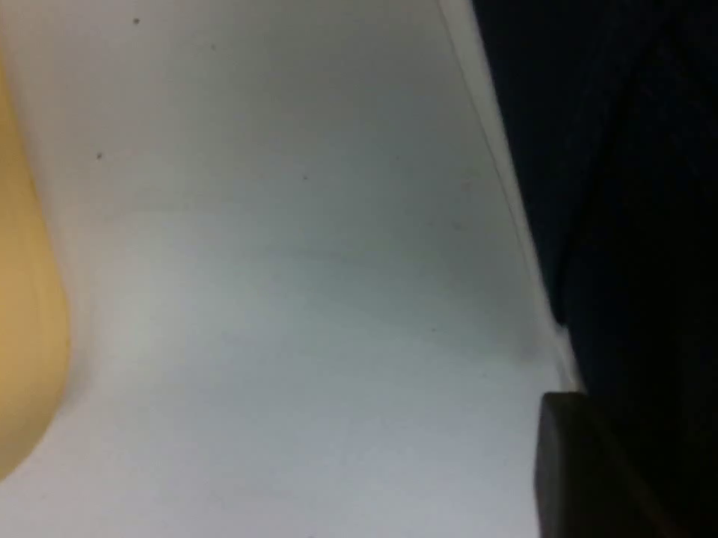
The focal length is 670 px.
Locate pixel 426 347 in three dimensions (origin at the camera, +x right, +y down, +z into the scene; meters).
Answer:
(0.013, 0.015, 0.131)

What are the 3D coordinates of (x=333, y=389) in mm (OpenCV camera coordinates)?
(-5, 24, 133)

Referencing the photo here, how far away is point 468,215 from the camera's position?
0.407ft

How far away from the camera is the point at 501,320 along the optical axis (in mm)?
129

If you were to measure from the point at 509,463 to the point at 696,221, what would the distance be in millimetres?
69

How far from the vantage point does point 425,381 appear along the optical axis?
13.3cm

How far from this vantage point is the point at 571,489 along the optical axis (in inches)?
3.39

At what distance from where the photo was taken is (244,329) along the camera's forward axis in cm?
13.1

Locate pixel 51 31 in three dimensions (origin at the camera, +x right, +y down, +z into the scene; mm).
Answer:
(-52, -40, 118)

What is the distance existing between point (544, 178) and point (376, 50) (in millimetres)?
37

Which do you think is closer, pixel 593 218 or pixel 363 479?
pixel 593 218

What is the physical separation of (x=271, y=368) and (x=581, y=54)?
0.259ft

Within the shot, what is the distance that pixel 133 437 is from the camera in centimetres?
13.7

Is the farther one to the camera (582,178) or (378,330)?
(378,330)

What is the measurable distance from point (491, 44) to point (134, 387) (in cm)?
9.3

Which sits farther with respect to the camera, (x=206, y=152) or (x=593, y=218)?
(x=206, y=152)

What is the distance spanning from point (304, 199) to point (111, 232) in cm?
3.6

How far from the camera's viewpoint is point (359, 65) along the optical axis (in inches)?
4.63

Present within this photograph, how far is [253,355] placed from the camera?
0.433 feet

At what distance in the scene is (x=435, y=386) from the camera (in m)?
0.13
